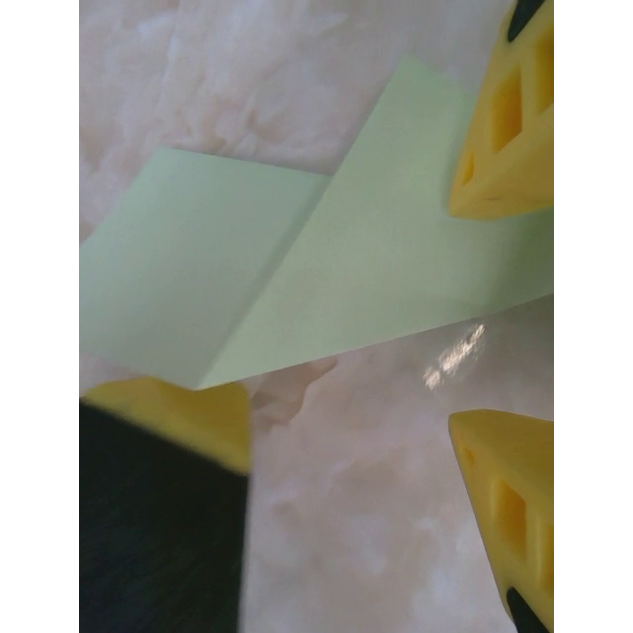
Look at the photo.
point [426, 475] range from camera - 13.8 cm.
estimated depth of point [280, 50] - 16.1 cm.
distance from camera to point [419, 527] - 13.9 cm.
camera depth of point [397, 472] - 14.2 cm.
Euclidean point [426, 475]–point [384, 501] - 2.0 cm.
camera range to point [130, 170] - 19.6 cm.
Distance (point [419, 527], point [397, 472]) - 2.0 cm.
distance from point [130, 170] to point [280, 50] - 9.5 cm.
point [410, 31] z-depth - 13.9 cm.
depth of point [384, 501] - 14.4 cm.
